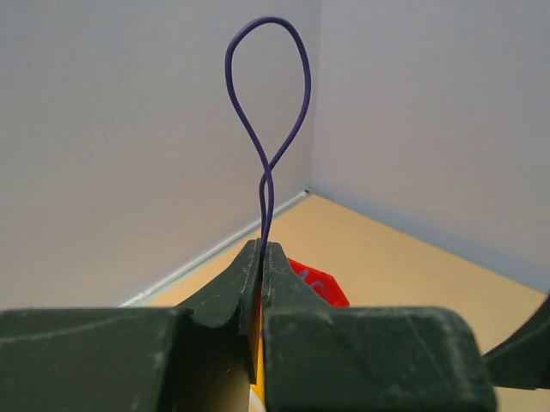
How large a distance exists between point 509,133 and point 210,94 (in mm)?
553

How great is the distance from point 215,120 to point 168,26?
18.0cm

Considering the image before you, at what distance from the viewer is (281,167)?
86.4cm

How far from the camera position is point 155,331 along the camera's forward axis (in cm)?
3.2

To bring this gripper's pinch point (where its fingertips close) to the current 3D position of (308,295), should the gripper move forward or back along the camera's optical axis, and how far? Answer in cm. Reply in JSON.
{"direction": "back", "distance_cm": 6.4}

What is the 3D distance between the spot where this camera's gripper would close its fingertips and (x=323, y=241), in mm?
661

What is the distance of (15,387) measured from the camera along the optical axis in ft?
0.096

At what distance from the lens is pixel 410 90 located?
697 mm

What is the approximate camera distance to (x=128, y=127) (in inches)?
20.48

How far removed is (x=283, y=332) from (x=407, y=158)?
2.632ft

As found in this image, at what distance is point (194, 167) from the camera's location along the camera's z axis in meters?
0.651

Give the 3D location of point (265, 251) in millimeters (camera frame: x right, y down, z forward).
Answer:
(-4, 15, 126)

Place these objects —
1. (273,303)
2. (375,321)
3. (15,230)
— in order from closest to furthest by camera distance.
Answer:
(375,321) < (273,303) < (15,230)

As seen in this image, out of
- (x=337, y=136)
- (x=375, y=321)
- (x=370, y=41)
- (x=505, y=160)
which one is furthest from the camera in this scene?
(x=337, y=136)

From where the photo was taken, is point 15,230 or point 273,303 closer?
point 273,303

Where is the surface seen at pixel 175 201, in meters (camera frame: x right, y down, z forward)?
(-0.196, -0.019, 0.649)

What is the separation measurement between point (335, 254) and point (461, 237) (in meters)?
0.288

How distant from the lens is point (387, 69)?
0.711 meters

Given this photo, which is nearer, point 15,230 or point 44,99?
point 44,99

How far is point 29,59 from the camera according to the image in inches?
15.52

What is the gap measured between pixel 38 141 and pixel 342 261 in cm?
58.6

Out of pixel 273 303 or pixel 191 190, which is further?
pixel 191 190

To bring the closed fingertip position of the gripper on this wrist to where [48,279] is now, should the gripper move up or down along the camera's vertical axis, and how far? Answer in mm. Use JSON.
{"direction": "down", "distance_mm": 90}

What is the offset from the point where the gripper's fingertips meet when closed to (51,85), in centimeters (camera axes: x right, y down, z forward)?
(-28.0, -17.5, 27.2)

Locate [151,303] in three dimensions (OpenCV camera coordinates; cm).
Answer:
(-24.5, 18.0, 65.2)

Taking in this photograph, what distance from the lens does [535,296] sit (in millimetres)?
657

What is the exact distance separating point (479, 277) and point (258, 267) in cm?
73.8
